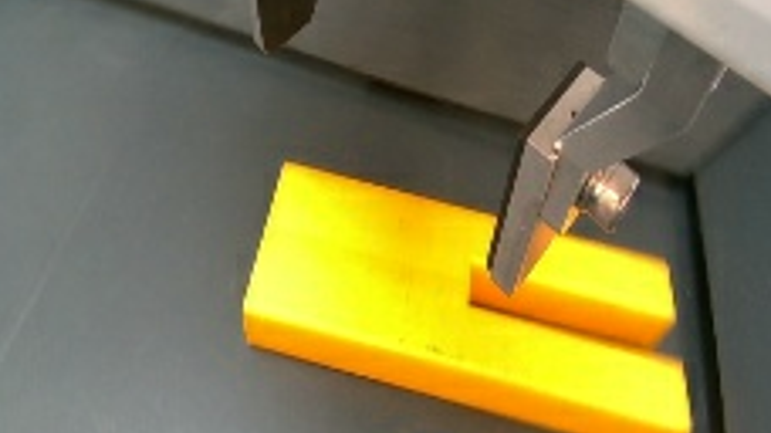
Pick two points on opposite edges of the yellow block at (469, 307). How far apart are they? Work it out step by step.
Physical size ≈ 14.8 cm
Edges: (262, 249), (682, 368)
Size in the image = √((682 − 262)² + (368 − 249)²) = 437 px
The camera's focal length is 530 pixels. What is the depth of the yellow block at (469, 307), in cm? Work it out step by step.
Depth = focal length × physical size / size in the image = 530 × 14.8 / 437 = 17.9 cm
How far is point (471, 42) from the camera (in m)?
0.240
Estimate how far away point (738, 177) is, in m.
0.220
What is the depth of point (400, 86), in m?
0.249
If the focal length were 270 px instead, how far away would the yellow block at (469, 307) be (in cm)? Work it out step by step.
Depth = focal length × physical size / size in the image = 270 × 14.8 / 437 = 9.1 cm
